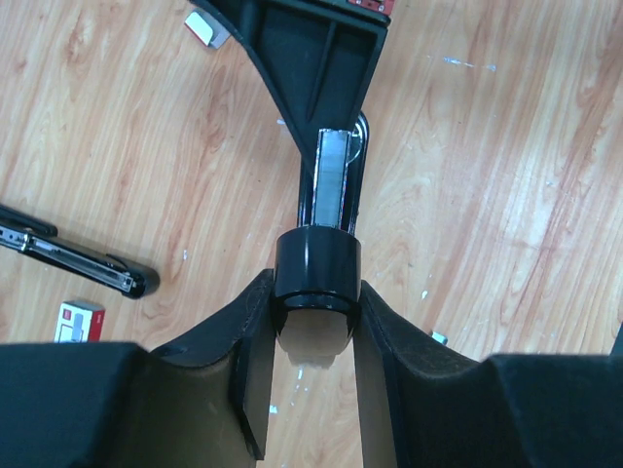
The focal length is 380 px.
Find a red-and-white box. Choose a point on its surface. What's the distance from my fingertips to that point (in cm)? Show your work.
Where the fingertips would meet: pixel (315, 285), depth ≈ 14.9 cm
Red-and-white box: pixel (81, 319), depth ≈ 36.1 cm
Forward = object depth − fingertip depth = 36.1 − 14.9 = 21.2 cm
Right of the fingertips ≈ -22.6 cm
Down from the fingertips ≈ 6.0 cm
Distance = √(forward² + right² + down²) = √(21.2² + (-22.6)² + 6.0²) = 31.6 cm
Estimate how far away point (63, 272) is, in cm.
38.8
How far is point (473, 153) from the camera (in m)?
0.303
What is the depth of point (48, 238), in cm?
37.0
